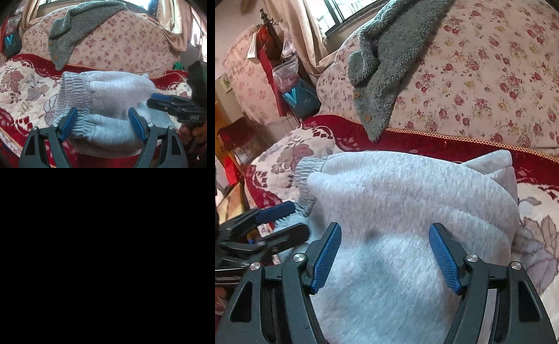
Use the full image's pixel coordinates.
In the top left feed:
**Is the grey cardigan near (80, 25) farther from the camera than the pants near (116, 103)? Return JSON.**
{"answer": true}

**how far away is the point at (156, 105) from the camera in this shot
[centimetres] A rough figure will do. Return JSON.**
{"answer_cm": 11}

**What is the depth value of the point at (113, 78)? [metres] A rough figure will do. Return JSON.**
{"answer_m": 0.16}

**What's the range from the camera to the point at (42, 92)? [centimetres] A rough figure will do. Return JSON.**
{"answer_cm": 27}

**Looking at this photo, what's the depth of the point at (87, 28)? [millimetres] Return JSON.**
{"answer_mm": 391}

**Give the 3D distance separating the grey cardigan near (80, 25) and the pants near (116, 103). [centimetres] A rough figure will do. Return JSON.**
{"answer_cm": 51}

